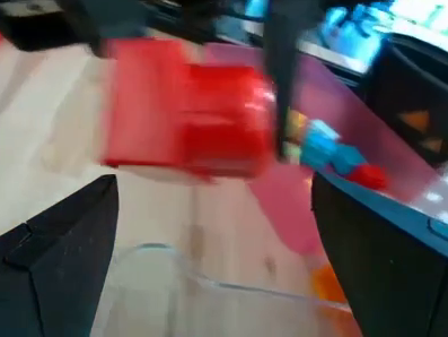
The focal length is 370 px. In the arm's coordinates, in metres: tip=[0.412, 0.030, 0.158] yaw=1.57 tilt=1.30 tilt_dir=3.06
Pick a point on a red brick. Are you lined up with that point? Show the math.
Red brick: at (189, 117)
Where the gripper would land, going straight down: (225, 194)
Gap right in the image ≈ -0.019 m
Gap up in the image ≈ -0.004 m
Image right, in the arm's axes = (cos(yaw), sin(yaw)) = (cos(1.57), sin(1.57)) = (0.001, 1.000)
Image up, in the arm's axes = (-sin(yaw), cos(yaw)) = (-1.000, 0.001)
Move = gap right × image right + gap up × image up = -0.019 × (0.001, 1.000) + (-0.004) × (-1.000, 0.001) = (0.004, -0.019) m
Target = tip + move = (0.412, 0.030) + (0.004, -0.019) = (0.416, 0.011) m
Distance to move = √(0.004² + (-0.019)²) = 0.019 m
Lined up (within 0.02 m)? 0.019 < 0.02, so yes
